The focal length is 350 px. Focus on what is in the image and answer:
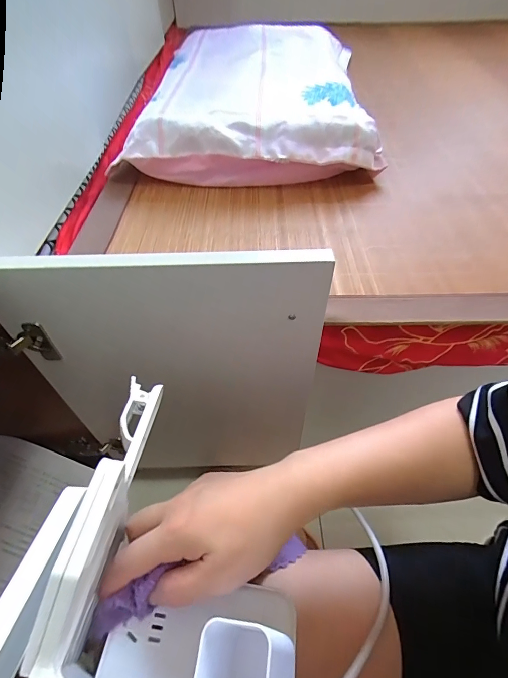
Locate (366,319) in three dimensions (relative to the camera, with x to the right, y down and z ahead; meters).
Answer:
(0.124, -0.021, 0.390)

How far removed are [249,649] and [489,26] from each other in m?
1.340

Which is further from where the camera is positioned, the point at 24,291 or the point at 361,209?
the point at 361,209

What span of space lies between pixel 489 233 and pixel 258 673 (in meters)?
0.522

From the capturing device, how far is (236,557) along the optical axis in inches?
8.71

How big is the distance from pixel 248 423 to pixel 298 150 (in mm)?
418

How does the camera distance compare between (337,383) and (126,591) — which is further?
(337,383)

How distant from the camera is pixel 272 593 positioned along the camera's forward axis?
26.3cm

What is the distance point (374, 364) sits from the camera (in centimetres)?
43.3

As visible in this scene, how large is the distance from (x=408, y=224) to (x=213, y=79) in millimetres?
486

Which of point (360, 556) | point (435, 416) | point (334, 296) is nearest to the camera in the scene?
point (435, 416)

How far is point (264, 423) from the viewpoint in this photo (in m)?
0.558

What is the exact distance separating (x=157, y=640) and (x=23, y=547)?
0.422 m

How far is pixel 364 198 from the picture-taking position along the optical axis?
54.5 cm

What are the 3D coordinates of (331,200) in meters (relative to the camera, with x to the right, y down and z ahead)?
(0.121, -0.215, 0.550)

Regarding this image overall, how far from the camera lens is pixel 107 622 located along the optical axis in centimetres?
23.0

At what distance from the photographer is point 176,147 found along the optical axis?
1.710 ft

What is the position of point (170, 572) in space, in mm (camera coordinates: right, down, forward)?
(-54, 152, 231)

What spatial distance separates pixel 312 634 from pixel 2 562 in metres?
0.483

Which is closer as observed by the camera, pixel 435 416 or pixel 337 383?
pixel 435 416

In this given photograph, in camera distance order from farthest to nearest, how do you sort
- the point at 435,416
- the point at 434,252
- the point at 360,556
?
1. the point at 434,252
2. the point at 360,556
3. the point at 435,416

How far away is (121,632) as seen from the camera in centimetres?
22.9

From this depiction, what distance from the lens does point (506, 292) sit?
41.6cm
